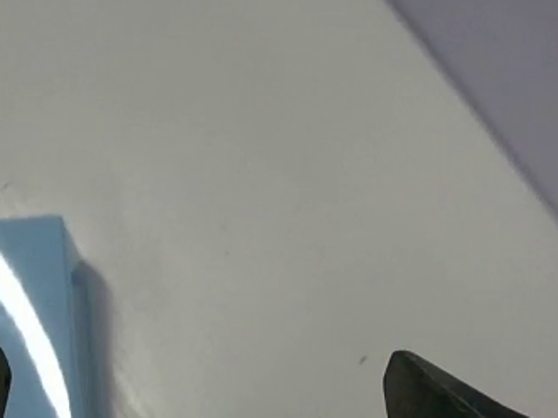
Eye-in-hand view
I want to know how far the surface at (142, 233) is from the camera. No need to be exact.
Answer:
Roughly 0.37 metres from the viewpoint.
What's the z-distance of the surface at (361, 154) from the camera? No need to be exact.
Answer:
Roughly 0.41 metres.
what is distance of the surface at (263, 327) to the camera
No need to be exact.
Answer:
0.36 metres.
checking depth order, the surface at (334, 71) or the surface at (139, 284) nearer the camera?
Answer:
It looks like the surface at (139, 284) is nearer.
How much more distant from the viewpoint is the surface at (219, 24) than the surface at (410, 417)? No need to be exact.
Answer:
0.30 metres farther.
